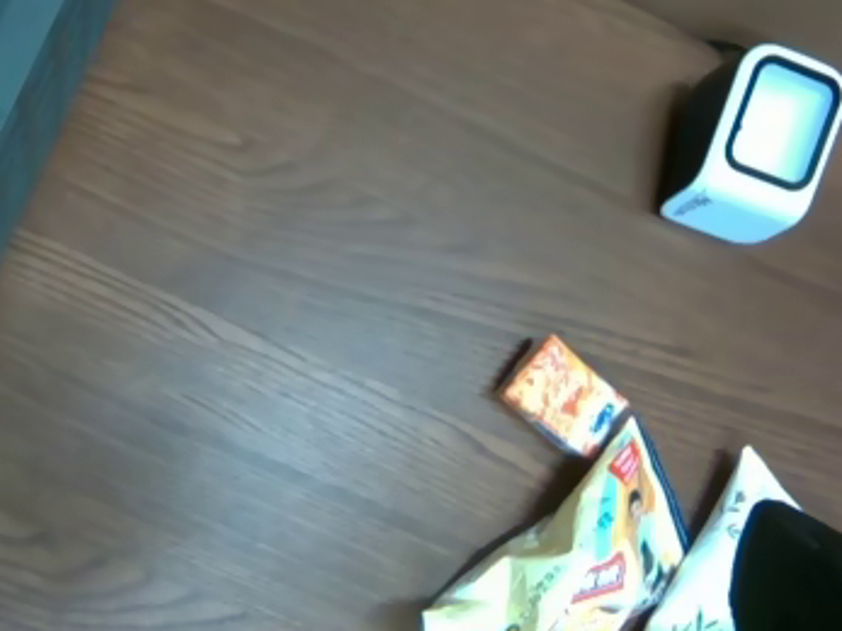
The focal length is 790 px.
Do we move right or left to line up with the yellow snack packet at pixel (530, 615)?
right

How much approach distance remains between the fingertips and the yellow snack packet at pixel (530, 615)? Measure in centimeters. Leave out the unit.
26.4

